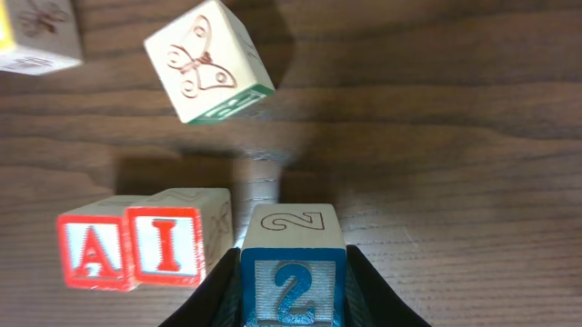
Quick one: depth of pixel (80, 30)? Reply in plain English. From where the picture was taken, pixel (80, 30) is about 133 mm away.
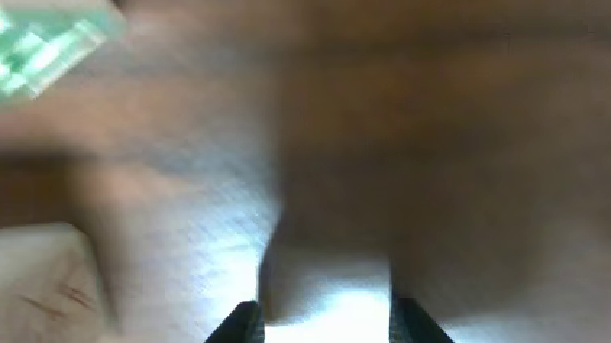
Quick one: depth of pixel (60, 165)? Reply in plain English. From where the picture was taken, pixel (60, 165) is about 101 mm away.
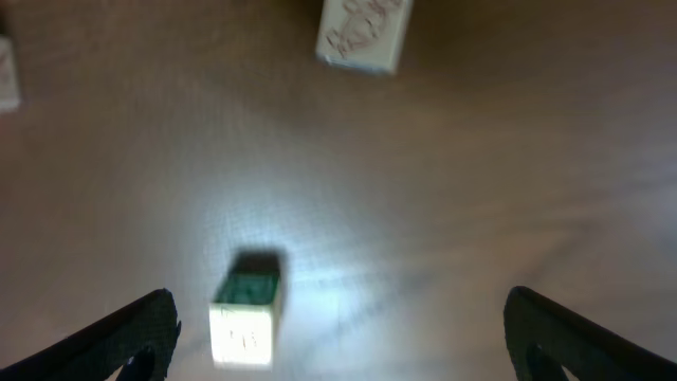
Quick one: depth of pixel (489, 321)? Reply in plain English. From where the picture was taken, pixel (489, 321) is about 197 mm away.
